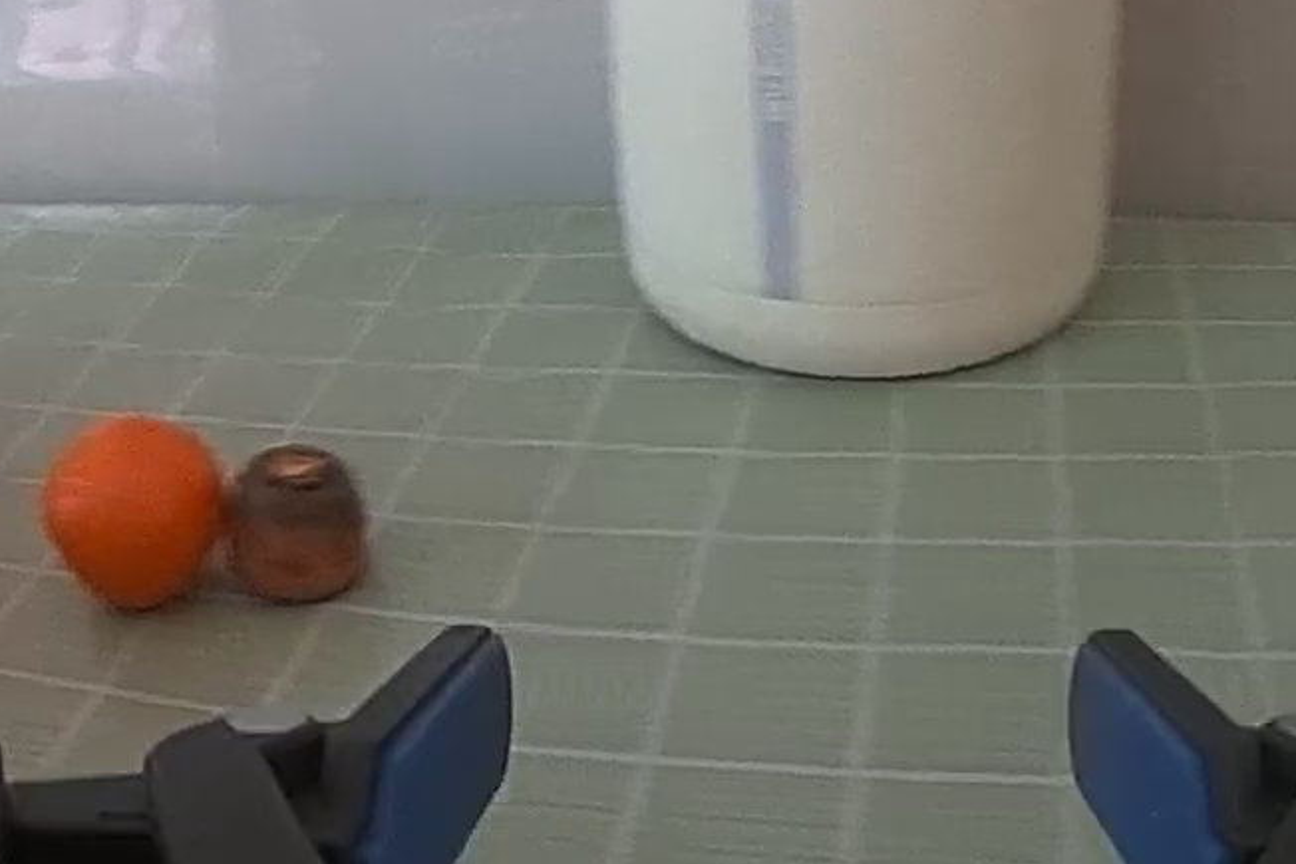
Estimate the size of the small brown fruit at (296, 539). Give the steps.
Actual span ≈ 3.3 cm
Edges: (286, 607), (310, 445)
Apparent span = √((310 - 286)² + (607 - 445)²) = 164 px
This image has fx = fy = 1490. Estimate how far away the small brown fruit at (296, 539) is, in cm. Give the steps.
Depth = focal length · actual span / apparent span = 1490 · 3.3 / 164 = 30.0 cm
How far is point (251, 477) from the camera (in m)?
0.28
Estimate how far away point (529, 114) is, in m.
0.48
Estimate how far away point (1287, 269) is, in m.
0.40
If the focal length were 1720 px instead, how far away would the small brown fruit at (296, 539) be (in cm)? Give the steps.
Depth = focal length · actual span / apparent span = 1720 · 3.3 / 164 = 34.6 cm
